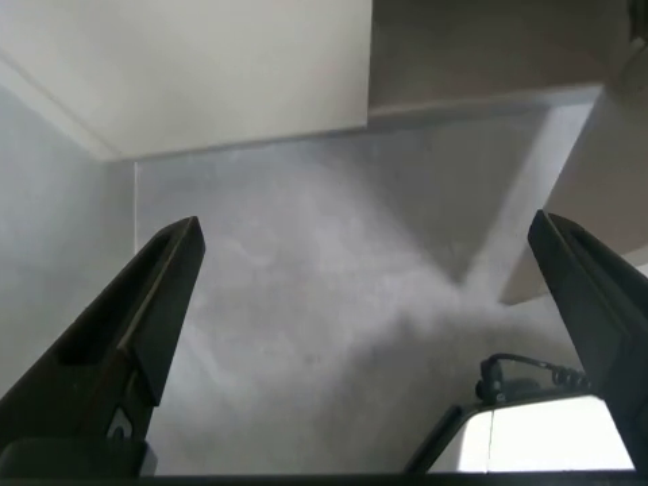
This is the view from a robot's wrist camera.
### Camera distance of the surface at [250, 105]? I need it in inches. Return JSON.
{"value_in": 24}

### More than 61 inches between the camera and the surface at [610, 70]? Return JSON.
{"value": false}

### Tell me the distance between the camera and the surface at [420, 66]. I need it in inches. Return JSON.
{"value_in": 27}

